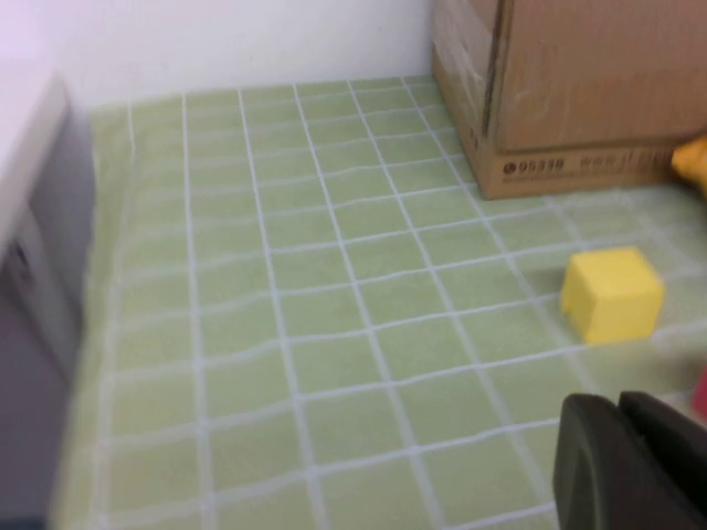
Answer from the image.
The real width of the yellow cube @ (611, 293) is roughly 5.8 centimetres.
